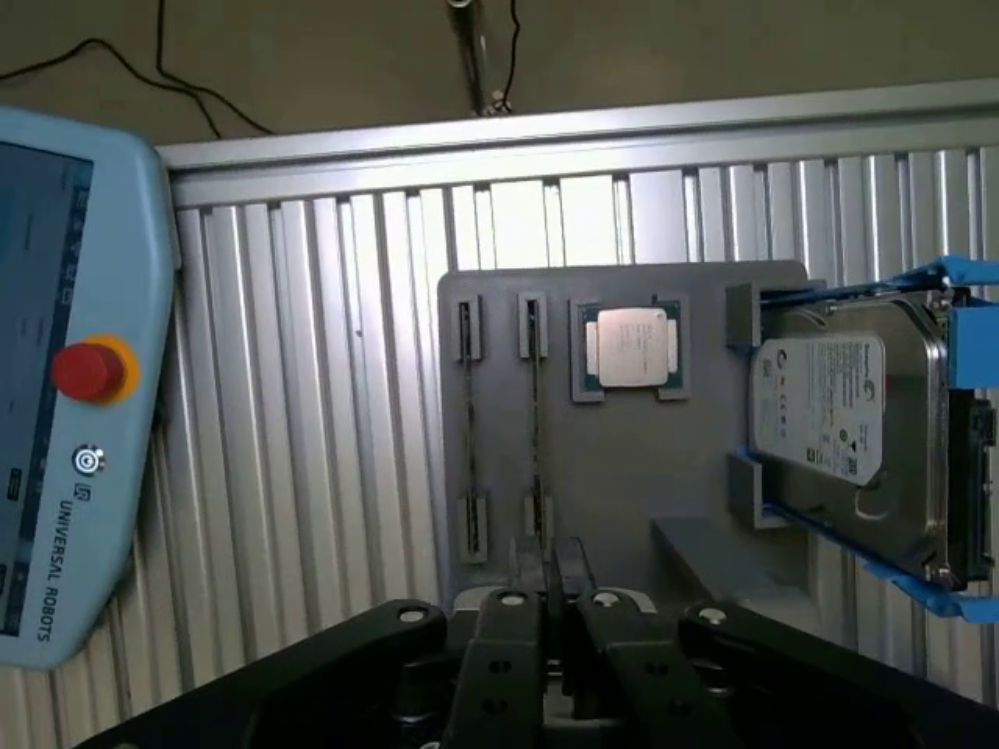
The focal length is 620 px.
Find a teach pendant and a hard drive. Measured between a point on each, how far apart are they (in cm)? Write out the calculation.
Teach pendant: pixel (63, 376), depth ≈ 30.1 cm
Hard drive: pixel (849, 431), depth ≈ 24.7 cm
Difference in the image plane ≈ 35.9 cm
Depth difference = 30.1 − 24.7 = 5.4 cm
Distance = √(difference in the image plane² + depth difference²) = √(35.9² + 5.4²) = 36.3 cm
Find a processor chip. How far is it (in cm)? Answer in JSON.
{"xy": [631, 344], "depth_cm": 33.3}
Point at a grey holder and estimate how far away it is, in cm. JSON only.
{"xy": [657, 500], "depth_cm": 35.1}
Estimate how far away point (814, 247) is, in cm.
35.0
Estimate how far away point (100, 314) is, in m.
0.318
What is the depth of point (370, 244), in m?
0.353
